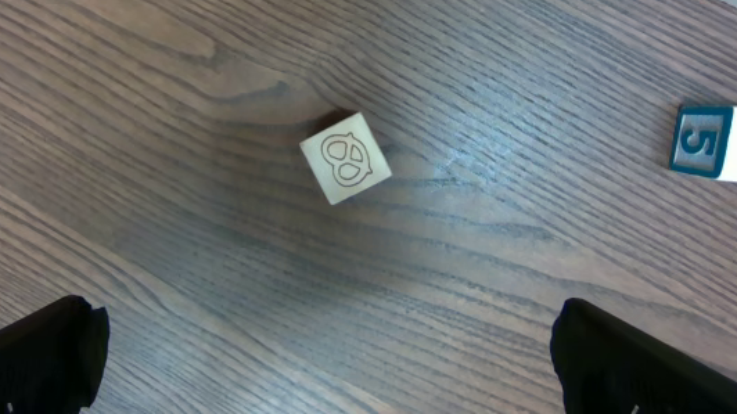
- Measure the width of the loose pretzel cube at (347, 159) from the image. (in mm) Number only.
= 29
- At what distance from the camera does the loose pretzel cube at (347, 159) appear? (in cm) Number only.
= 19.0
